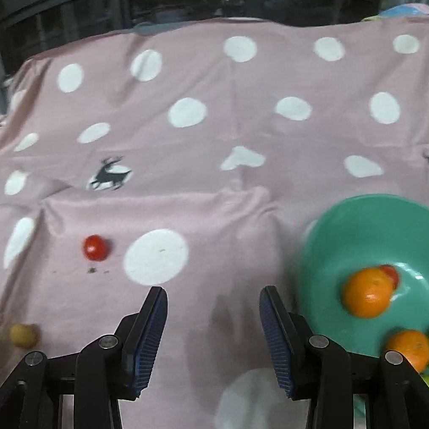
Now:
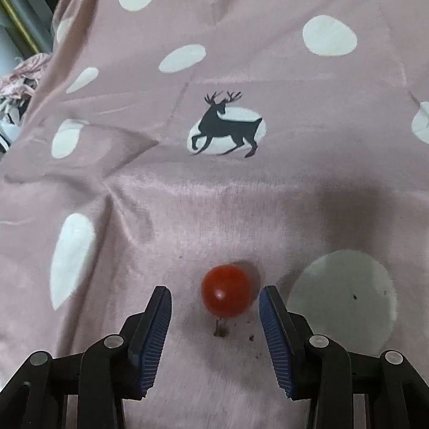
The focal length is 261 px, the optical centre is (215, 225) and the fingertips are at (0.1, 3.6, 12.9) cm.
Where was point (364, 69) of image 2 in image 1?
[205, 132]
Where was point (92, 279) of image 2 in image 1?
[29, 251]
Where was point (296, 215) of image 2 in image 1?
[132, 213]
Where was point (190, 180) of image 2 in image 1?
[83, 199]
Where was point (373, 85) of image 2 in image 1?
[208, 142]
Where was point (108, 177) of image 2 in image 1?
[43, 199]
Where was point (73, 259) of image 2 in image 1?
[20, 241]
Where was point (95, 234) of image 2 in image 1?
[33, 227]
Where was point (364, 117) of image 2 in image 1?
[191, 163]
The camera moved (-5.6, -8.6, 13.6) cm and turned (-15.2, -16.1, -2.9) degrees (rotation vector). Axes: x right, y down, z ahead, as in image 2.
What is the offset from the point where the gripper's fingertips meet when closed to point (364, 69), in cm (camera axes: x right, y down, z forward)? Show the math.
Same point in image 1: (205, 132)
Lens distortion: too large to triangulate
Depth: about 20.3 cm
Right of the camera: about 15.5 cm
Down from the camera: about -16.3 cm
From the fingertips = (right, down, depth) - fingertips = (15.5, -16.3, 20.3) - (0.1, 3.6, 12.9) = (15.4, -19.9, 7.4) cm
Between the fingers? no
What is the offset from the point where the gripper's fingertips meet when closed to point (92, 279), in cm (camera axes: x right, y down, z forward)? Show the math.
Same point in image 1: (29, 251)
Lens distortion: significant, but it mostly cancels in the depth
With the camera's turn undone = (29, 251) rotated by (15.2, 16.1, 2.9) degrees = (123, 175)
Parallax in y = 175 - 279 = -104 px
Pixels from centre = 175 - 225 = -50 px
Depth = (focal length * move down - pixels from centre * move ahead) / parallax = (261 * (-8.6) - (-50) * 13.6) / (-104) = (-2244.6 - (-680)) / (-104) = -1564.6 / (-104) = 15.0 cm
Right of the camera: about -7.8 cm
Down from the camera: about 3.4 cm
From the fingertips = (right, down, depth) - fingertips = (-7.8, 3.4, 15.0) - (0.1, 3.6, 12.9) = (-7.9, -0.2, 2.1) cm
Between the fingers? no
